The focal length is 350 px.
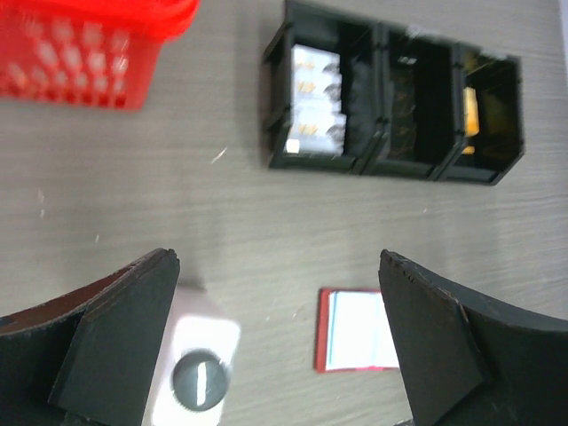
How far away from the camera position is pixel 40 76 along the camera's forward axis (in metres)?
0.28

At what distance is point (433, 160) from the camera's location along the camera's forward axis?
469 millimetres

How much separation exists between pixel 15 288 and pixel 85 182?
0.394 ft

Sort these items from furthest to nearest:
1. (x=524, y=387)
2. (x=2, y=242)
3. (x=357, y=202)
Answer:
1. (x=357, y=202)
2. (x=2, y=242)
3. (x=524, y=387)

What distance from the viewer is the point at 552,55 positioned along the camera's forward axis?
64.7 centimetres

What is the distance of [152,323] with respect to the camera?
119mm

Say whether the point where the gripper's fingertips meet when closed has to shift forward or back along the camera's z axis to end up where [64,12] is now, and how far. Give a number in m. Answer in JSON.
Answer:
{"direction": "forward", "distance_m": 0.019}

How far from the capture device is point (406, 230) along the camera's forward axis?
499mm

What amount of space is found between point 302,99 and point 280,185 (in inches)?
4.34

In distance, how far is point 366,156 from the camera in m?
0.42

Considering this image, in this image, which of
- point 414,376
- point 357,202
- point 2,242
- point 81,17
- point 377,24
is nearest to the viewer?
point 414,376

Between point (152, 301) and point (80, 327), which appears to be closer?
point (80, 327)

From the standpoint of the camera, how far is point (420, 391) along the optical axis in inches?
4.16

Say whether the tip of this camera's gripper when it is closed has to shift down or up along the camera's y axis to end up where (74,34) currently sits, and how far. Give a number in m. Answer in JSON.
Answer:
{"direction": "up", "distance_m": 0.126}

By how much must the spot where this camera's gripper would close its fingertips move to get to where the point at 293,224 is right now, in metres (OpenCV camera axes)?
(0.014, -0.007, 0.289)

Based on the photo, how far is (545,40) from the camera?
642mm

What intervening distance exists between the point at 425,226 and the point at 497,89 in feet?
0.76

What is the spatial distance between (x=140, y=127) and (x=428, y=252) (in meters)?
0.42

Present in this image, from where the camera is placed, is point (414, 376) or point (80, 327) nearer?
point (80, 327)

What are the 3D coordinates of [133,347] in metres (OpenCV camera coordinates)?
(-0.046, 0.040, 0.104)

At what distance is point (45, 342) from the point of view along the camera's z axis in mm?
66

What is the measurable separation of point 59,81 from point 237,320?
0.29 metres

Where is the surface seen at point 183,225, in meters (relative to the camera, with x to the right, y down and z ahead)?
(-0.114, 0.012, 0.391)

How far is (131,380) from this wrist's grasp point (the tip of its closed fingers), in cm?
7.0

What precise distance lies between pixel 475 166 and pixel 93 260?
1.788ft

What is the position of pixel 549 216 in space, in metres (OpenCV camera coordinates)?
(0.471, 0.004, 0.613)

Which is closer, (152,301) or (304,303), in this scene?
(152,301)
